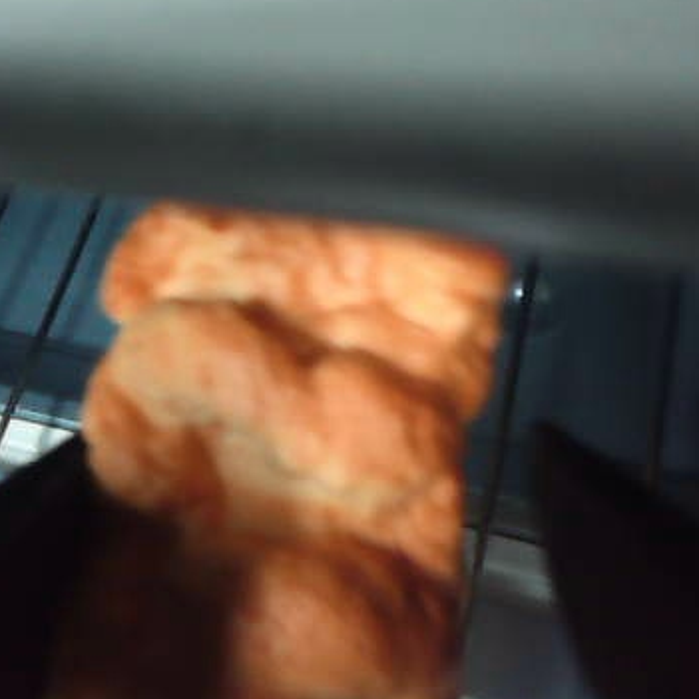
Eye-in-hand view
<question>The distance from the gripper fingertips to the bread at (287, 451) is what?
a: 2.7 inches
b: 0.9 inches
c: 1.6 inches</question>
<answer>b</answer>
